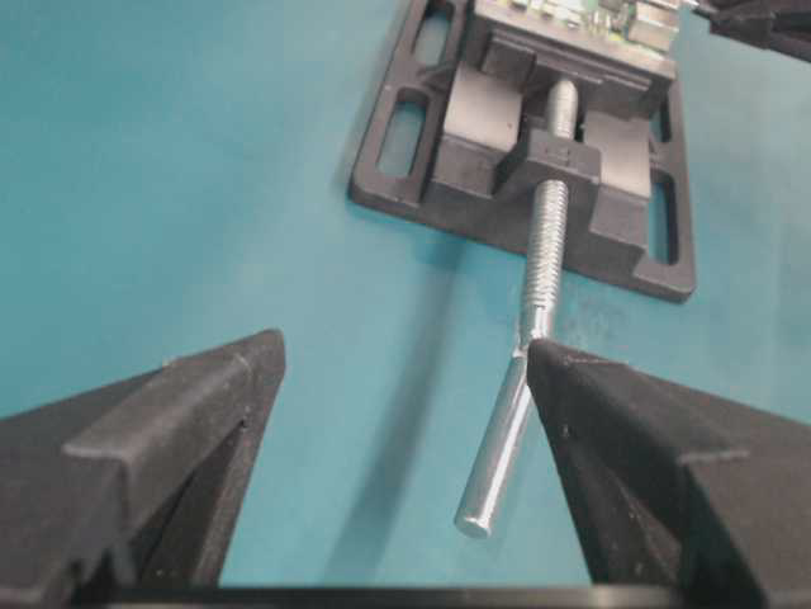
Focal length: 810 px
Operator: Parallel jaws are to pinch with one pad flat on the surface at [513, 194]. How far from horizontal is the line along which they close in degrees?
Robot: 5 deg
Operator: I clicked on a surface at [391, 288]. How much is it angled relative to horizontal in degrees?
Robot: 0 deg
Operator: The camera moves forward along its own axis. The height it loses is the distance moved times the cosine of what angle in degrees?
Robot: 41 deg
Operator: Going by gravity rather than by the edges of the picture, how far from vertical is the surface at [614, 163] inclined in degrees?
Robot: 89 deg
